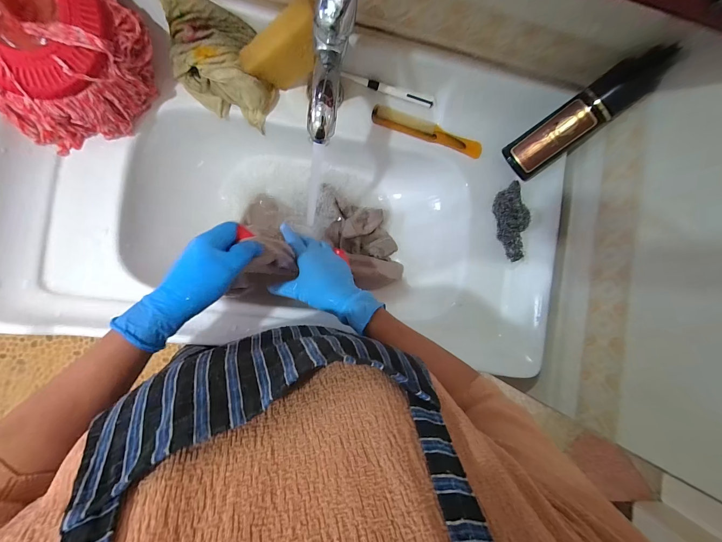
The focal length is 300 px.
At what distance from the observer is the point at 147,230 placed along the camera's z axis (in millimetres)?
492

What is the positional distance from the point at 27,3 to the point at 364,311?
50.9 cm

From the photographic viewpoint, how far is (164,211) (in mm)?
505

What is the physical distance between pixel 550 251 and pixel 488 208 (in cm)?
12.6

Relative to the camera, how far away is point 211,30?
15.92 inches

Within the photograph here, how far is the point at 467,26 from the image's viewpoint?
1.330ft

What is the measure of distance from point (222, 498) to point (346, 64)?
1.709 feet

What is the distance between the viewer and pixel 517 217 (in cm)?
50.8

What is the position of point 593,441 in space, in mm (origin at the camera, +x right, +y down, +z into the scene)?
(332, 243, 433)

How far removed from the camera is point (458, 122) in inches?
22.46

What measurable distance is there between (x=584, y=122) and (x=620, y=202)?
0.428 ft

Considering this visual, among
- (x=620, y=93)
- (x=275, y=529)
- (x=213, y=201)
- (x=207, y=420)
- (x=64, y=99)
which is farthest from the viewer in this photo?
(x=213, y=201)

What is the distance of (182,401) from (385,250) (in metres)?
0.452

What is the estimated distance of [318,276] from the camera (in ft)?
1.417

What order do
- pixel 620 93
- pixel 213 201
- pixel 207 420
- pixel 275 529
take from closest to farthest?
pixel 275 529 → pixel 207 420 → pixel 620 93 → pixel 213 201

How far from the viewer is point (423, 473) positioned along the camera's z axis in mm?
159

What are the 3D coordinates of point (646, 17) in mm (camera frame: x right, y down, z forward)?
(362, -322, 385)

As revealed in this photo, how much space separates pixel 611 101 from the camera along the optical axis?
434 mm

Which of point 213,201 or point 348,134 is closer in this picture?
point 348,134

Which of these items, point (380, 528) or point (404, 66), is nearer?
point (380, 528)

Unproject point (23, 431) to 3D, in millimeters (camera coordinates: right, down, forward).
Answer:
(-260, 123, 234)

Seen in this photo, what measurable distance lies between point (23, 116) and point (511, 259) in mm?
724

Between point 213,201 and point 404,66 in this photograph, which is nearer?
point 404,66
